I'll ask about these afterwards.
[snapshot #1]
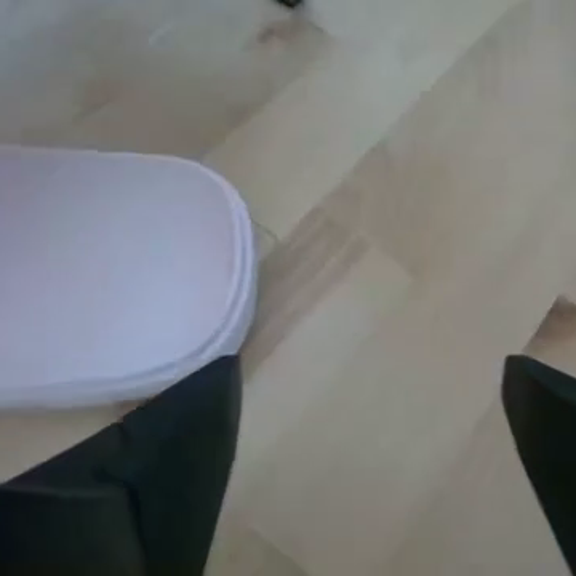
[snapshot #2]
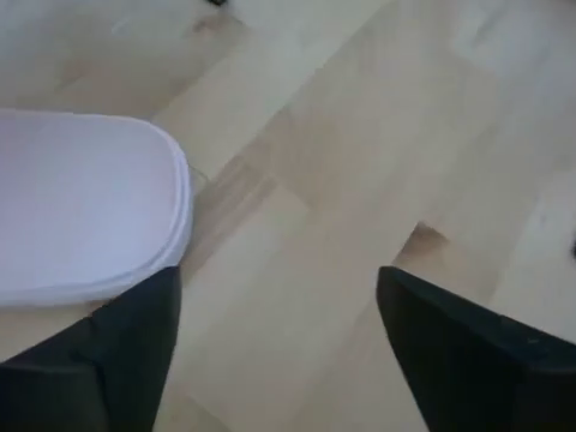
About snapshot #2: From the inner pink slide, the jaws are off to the right as seen in the photo.
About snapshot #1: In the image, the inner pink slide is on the left.
